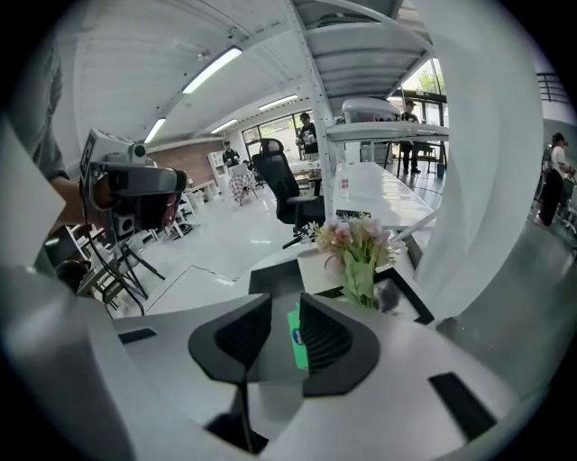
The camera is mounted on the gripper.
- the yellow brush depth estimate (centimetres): not in this picture
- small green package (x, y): (297, 339)
